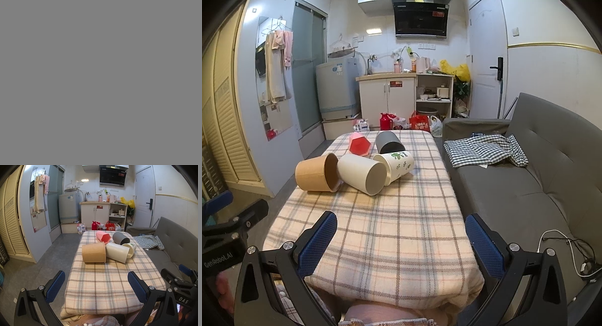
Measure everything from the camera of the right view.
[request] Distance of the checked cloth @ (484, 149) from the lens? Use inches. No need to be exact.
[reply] 33 in.
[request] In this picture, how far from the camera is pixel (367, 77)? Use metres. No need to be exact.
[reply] 1.63 m.
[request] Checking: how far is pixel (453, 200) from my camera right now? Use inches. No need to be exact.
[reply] 12 in.
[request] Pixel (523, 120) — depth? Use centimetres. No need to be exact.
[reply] 76 cm.
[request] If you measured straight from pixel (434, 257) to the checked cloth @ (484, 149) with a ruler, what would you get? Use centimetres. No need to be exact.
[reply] 82 cm.
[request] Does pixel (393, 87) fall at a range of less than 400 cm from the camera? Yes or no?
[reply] Yes.
